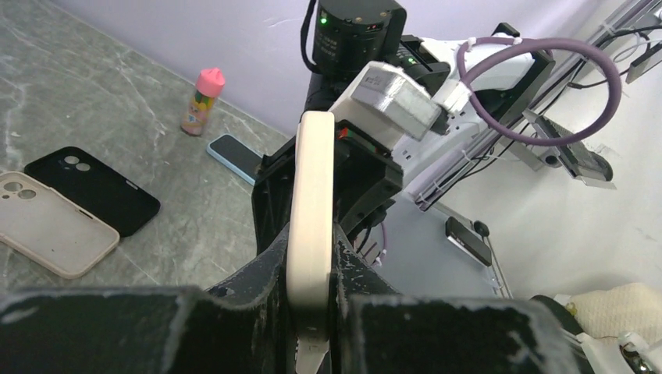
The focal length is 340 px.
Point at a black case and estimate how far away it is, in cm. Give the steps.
Position in the image: (97, 188)
Edges: (45, 155), (146, 222)
Size in the image = √((146 - 45)² + (222 - 155)²) = 121 px
Actual size ≈ 15.7 cm
Distance from the camera = focal length · actual size / size in the image = 340 · 15.7 / 121 = 44.1 cm
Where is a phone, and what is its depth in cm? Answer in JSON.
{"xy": [226, 148], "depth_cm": 64.2}
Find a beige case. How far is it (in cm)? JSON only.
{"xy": [49, 229], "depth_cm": 38.5}
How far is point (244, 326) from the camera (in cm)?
4.9
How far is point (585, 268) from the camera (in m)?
1.423
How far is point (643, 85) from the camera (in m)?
0.881
